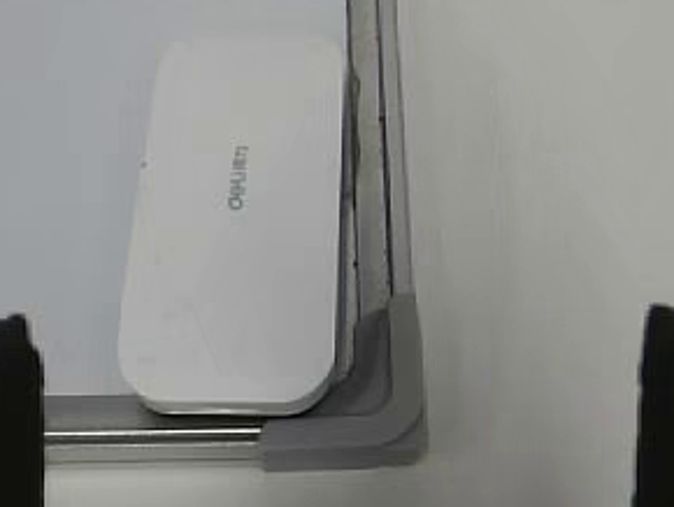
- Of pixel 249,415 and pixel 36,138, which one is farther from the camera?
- Pixel 36,138.
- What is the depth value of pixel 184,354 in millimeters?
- Approximately 317 millimeters.
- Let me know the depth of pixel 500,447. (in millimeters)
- Approximately 333 millimeters.
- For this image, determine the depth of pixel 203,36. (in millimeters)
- Approximately 378 millimeters.
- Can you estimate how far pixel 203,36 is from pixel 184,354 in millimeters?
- Approximately 118 millimeters.
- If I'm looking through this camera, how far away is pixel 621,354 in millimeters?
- Approximately 346 millimeters.
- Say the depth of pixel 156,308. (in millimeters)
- Approximately 327 millimeters.
